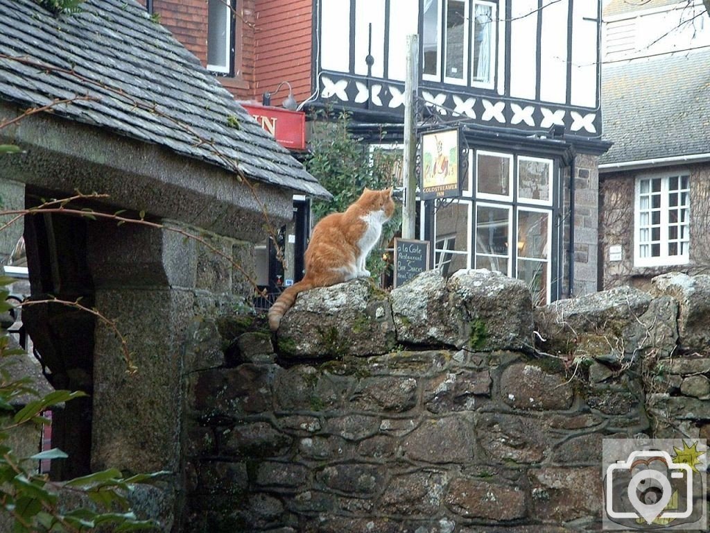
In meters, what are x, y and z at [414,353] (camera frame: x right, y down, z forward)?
(0.27, 0.39, 4.93)

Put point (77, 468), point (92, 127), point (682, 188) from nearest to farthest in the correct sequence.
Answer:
1. point (92, 127)
2. point (77, 468)
3. point (682, 188)

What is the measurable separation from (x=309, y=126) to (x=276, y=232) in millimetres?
9776

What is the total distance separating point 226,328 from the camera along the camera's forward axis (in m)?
5.41

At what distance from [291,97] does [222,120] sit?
9857mm

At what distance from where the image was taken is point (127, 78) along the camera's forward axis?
5348 millimetres

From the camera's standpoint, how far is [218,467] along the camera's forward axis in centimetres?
521

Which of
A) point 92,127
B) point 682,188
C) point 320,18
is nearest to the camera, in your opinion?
point 92,127

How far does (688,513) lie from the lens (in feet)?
15.0

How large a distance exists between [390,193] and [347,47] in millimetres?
9898

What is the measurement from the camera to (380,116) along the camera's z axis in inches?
642

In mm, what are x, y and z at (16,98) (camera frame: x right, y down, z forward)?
(-1228, -607, 4004)

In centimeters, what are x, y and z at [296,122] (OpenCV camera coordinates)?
(-82, -201, 1541)

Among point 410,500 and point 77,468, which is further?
point 77,468

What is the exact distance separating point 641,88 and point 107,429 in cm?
2158

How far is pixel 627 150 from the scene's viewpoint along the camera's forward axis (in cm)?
2241

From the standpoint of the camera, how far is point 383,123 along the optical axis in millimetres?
16391

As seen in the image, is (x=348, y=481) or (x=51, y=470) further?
(x=51, y=470)

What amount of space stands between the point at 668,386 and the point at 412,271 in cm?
875

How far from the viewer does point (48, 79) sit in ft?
14.8

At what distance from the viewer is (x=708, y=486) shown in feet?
15.0

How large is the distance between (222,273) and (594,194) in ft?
44.8

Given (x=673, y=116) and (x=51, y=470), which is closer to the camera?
(x=51, y=470)
